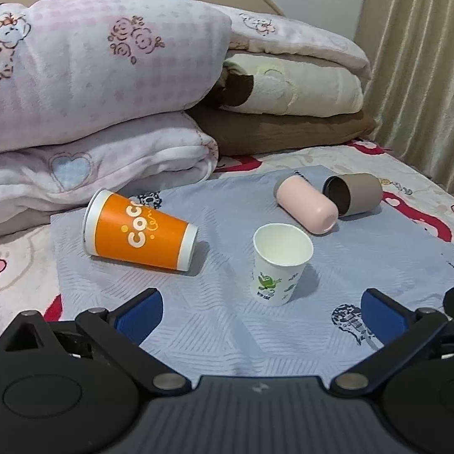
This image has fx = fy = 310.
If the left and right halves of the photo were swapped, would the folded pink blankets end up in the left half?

no

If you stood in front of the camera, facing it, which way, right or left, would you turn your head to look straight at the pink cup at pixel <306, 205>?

left

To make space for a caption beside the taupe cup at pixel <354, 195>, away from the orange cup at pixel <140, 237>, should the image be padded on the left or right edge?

right

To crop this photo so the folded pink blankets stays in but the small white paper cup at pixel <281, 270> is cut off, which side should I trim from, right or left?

right

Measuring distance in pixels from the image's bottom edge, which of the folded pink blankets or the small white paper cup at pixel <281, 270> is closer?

the small white paper cup

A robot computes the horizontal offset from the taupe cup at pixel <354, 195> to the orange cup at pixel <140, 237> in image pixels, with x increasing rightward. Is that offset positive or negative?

negative

